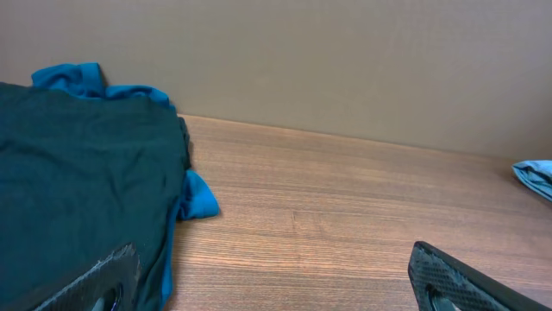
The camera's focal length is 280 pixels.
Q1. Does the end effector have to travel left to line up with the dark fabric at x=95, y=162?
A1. yes

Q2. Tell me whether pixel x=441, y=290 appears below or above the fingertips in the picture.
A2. Below.

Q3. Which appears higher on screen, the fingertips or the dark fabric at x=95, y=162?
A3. The dark fabric at x=95, y=162.

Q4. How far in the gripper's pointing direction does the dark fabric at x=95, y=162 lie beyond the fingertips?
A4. 22.4 cm.

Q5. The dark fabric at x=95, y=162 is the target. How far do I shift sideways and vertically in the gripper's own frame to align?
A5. 21.7 cm left and 8.1 cm down.

